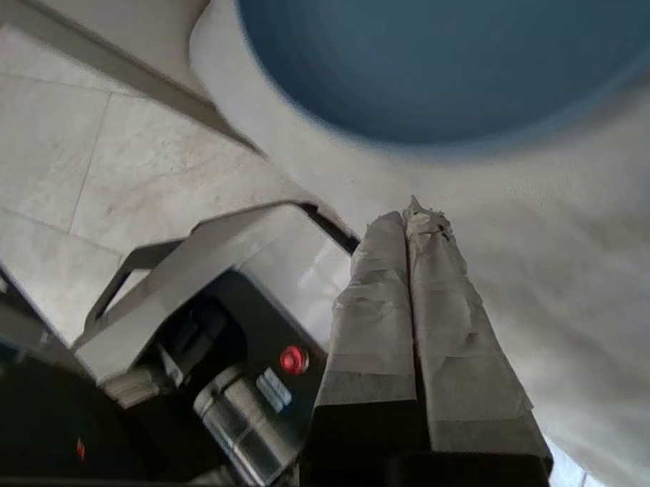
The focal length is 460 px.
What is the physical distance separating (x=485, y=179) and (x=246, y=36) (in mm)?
127

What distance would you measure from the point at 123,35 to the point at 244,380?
0.431m

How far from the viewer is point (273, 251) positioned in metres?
0.520

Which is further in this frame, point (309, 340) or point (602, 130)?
point (309, 340)

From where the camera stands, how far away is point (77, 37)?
0.774 ft

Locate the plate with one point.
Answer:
(457, 61)

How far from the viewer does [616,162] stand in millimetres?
153

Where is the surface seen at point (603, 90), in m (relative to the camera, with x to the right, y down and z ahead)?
(0.091, -0.050, 0.141)

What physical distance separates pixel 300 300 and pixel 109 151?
79.4cm

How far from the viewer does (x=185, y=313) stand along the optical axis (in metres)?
0.586

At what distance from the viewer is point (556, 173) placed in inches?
6.41

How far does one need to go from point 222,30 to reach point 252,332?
349mm

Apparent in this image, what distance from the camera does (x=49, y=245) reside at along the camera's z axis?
3.743 feet

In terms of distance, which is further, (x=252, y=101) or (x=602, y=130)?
(x=252, y=101)

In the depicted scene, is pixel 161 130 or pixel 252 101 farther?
pixel 161 130

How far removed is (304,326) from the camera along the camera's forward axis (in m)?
0.484

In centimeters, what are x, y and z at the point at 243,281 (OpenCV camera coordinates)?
(-9.2, 4.3, 53.1)

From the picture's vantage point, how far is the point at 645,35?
13.8 centimetres
